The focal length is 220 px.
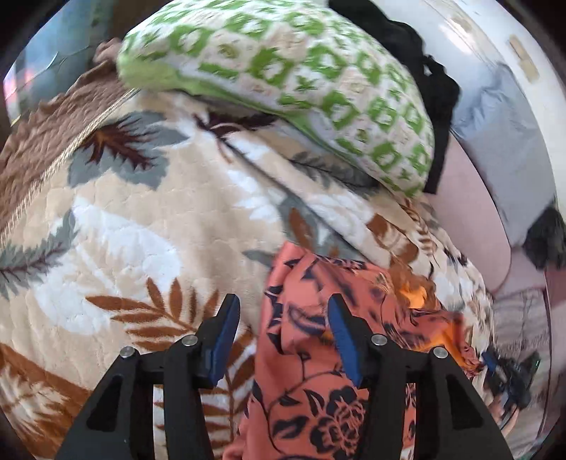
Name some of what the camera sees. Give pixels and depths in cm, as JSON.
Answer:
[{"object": "green-and-white checked pillow", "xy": [318, 81], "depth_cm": 18.7}, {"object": "plush cream leaf-patterned blanket", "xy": [134, 219], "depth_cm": 15.0}, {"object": "orange floral garment", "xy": [318, 389], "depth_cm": 13.5}]

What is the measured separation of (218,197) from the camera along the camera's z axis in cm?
19.6

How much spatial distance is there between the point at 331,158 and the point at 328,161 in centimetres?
1.1

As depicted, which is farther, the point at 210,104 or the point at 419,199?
the point at 419,199

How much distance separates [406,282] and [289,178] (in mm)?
218

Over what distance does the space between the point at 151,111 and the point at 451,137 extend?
64.2 centimetres

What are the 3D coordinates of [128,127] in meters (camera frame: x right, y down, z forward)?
(-0.175, -0.133, 0.175)

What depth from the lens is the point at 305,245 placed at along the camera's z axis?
226 millimetres

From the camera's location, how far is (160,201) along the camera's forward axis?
0.167 meters

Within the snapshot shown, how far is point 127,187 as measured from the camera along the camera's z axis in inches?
6.15

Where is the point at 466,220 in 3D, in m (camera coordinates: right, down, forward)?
(0.495, -0.062, 0.423)

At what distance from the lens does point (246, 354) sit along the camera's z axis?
149 millimetres

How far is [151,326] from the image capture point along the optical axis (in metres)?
0.126

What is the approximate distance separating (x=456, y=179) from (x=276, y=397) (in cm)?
56.4

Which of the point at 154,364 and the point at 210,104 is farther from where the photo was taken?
the point at 210,104

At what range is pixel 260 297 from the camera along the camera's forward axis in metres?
0.178

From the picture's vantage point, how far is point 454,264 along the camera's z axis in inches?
17.55

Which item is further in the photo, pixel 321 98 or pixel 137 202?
pixel 321 98
